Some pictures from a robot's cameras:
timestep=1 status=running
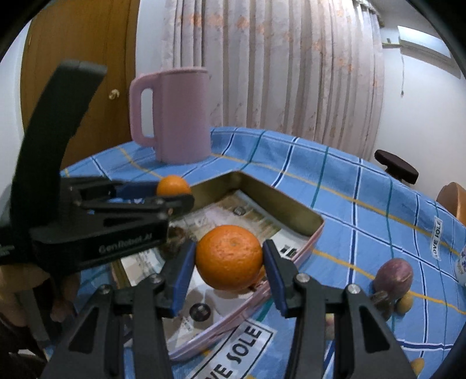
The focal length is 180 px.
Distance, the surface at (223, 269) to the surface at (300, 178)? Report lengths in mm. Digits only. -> 282
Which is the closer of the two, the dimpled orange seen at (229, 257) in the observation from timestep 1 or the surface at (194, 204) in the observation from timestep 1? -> dimpled orange seen at (229, 257) in the observation from timestep 1
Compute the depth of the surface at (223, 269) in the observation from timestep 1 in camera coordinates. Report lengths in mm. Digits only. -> 99
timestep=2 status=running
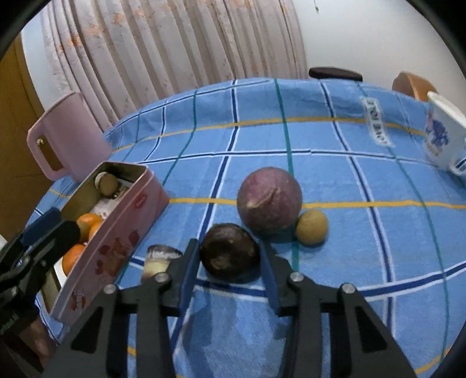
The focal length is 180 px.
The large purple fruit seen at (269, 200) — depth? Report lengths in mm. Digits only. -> 109
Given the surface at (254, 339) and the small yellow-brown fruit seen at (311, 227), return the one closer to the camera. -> surface at (254, 339)
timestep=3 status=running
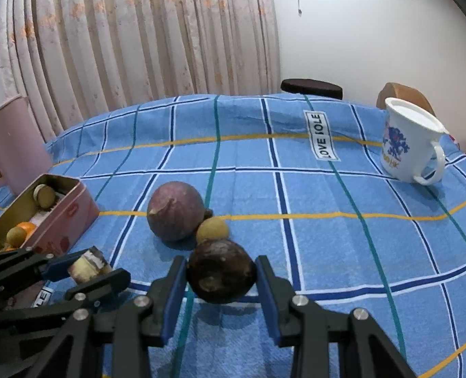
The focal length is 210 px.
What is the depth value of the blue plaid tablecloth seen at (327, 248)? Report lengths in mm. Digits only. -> 151
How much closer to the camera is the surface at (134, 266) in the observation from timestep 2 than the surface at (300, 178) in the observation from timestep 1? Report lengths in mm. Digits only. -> 180
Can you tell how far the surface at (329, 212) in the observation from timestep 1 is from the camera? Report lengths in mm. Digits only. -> 251
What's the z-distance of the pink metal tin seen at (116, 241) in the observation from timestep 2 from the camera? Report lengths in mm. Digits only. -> 141
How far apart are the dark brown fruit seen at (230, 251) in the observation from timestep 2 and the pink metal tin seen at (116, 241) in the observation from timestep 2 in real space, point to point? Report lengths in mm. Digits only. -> 112
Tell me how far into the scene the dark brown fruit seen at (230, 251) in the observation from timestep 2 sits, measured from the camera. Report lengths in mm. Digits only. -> 106
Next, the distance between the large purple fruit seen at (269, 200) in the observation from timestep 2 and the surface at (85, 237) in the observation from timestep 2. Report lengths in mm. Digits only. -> 193
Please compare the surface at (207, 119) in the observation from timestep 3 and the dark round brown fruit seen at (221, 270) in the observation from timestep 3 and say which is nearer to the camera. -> dark round brown fruit seen at (221, 270) in the observation from timestep 3
